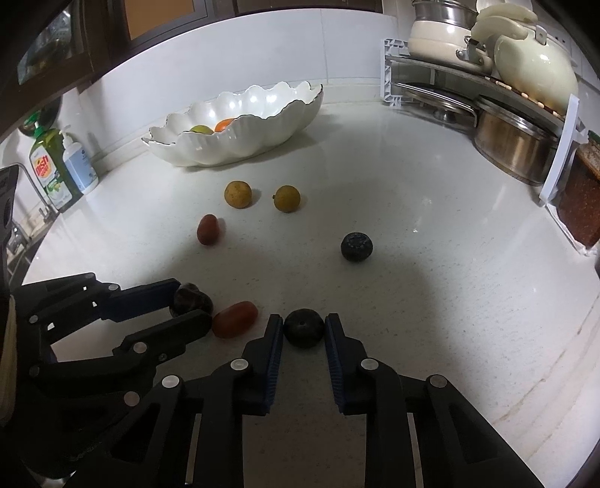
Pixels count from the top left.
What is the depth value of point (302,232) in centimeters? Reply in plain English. Roughly 17.8cm.
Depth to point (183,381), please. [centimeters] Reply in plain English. Looks like 6.7cm.
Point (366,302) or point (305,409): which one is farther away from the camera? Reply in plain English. That would be point (366,302).
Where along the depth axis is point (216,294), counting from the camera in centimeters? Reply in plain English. It's roughly 15.0cm from the lens.
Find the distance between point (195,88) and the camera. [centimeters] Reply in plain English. 35.6cm, roughly.
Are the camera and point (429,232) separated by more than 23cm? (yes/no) no
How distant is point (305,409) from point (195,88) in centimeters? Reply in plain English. That's roughly 56.2cm.
